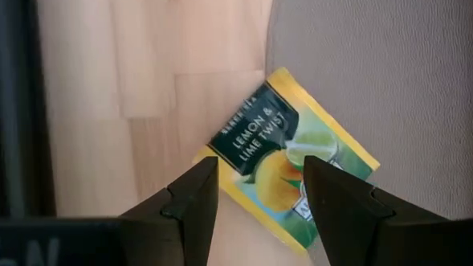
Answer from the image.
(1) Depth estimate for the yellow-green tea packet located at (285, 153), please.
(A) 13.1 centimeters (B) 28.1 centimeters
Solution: (A) 13.1 centimeters
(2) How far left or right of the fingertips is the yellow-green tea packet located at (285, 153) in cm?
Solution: Right: 1.3 centimeters
